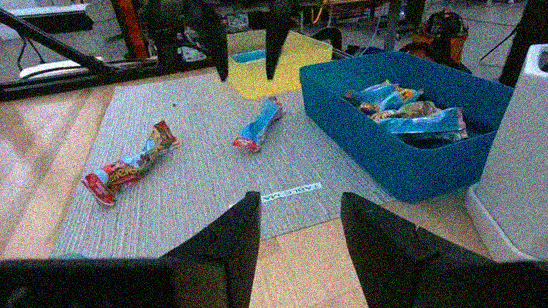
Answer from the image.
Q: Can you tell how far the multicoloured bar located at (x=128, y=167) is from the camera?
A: 307 mm
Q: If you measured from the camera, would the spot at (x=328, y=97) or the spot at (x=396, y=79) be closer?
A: the spot at (x=328, y=97)
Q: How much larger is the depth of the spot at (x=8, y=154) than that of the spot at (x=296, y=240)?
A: 154 mm
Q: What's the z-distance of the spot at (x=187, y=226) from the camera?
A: 260 mm
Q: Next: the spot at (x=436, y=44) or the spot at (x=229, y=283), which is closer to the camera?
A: the spot at (x=229, y=283)
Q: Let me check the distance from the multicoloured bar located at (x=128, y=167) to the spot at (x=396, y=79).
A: 423 mm
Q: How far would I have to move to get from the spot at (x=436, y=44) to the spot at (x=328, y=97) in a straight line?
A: 2658 mm
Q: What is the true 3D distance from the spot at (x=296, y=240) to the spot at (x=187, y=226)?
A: 104 mm
